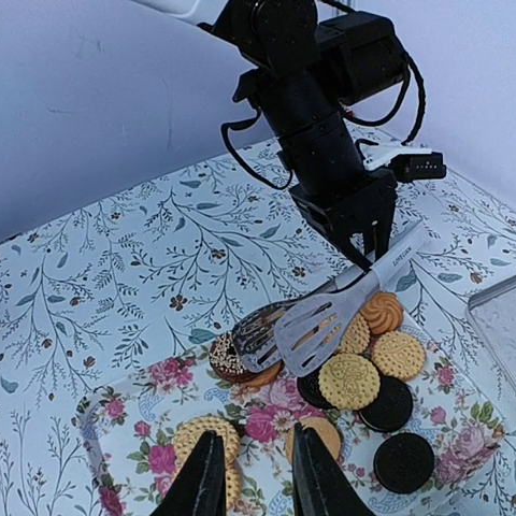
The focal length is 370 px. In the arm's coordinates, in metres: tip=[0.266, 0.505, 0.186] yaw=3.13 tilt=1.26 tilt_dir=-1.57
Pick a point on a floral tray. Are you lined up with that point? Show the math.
Floral tray: at (128, 421)
Going straight down, the gripper lands at: (269, 513)
Offset right in the picture ≈ -0.111 m
Offset up in the picture ≈ 0.070 m
Picture right, in the arm's axes = (cos(yaw), sin(yaw)) = (cos(3.13), sin(3.13)) = (-1.000, 0.012)
Picture up, in the arm's axes = (-sin(yaw), cos(yaw)) = (-0.012, -1.000)
Move = offset right × picture right + offset up × picture up = -0.111 × (-1.000, 0.012) + 0.070 × (-0.012, -1.000) = (0.110, -0.071) m
Target = tip + move = (0.266, 0.505) + (0.110, -0.071) = (0.376, 0.434) m
Distance to move = √(0.110² + (-0.071)²) = 0.131 m
Lined up (within 0.02 m)? 0.131 ≥ 0.02, so no
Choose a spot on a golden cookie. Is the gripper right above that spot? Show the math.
Golden cookie: at (348, 378)
Going straight down, the gripper lands at: (269, 513)
Offset right in the picture ≈ 0.064 m
Offset up in the picture ≈ 0.094 m
Picture right, in the arm's axes = (cos(yaw), sin(yaw)) = (cos(3.13), sin(3.13)) = (-1.000, 0.012)
Picture up, in the arm's axes = (-sin(yaw), cos(yaw)) = (-0.012, -1.000)
Move = offset right × picture right + offset up × picture up = 0.064 × (-1.000, 0.012) + 0.094 × (-0.012, -1.000) = (-0.065, -0.093) m
Target = tip + move = (0.266, 0.505) + (-0.065, -0.093) = (0.201, 0.412) m
Distance to move = √((-0.065)² + (-0.093)²) = 0.113 m
Lined up (within 0.02 m)? 0.113 ≥ 0.02, so no
